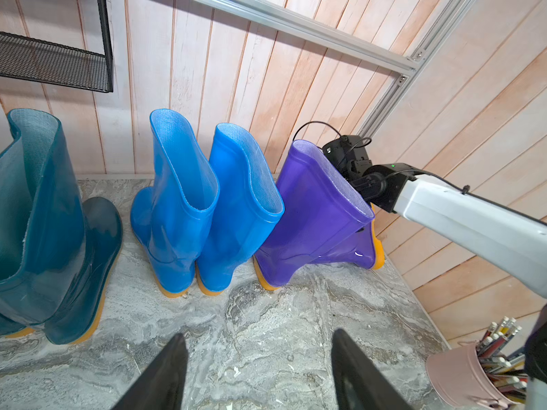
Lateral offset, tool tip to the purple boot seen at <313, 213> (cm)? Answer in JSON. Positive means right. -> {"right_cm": 8.3}
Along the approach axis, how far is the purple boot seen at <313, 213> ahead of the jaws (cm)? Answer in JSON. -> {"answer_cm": 25.1}
